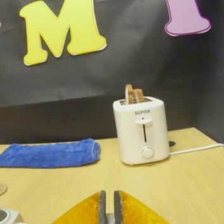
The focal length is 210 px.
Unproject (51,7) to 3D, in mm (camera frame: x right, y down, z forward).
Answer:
(-256, -492, 714)

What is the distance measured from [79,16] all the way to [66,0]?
118mm

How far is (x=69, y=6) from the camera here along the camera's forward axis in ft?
2.275

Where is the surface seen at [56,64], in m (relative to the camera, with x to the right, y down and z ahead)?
(-0.213, -0.203, 0.734)

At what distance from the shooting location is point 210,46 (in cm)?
58.6

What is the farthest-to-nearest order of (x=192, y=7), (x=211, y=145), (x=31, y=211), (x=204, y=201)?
(x=192, y=7) > (x=211, y=145) > (x=31, y=211) > (x=204, y=201)

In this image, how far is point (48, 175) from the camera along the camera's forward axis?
466 mm

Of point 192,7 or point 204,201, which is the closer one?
point 204,201

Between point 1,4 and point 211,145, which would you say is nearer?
point 211,145

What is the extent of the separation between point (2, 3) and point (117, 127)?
2.989ft

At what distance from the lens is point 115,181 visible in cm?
40.9

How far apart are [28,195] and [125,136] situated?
0.271 metres

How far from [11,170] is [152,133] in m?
0.398

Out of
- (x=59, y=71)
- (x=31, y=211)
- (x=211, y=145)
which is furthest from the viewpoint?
(x=59, y=71)

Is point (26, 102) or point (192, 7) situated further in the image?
point (26, 102)

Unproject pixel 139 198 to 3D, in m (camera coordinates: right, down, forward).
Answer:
(0.048, 0.175, 0.324)

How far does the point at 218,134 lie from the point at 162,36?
0.437 meters

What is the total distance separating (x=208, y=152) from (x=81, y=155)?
0.347 meters

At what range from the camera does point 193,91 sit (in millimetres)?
655

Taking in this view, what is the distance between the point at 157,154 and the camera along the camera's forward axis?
47.0 cm

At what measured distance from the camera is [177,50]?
0.620 metres

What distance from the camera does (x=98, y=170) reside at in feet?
1.552

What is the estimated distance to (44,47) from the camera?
2.427 feet
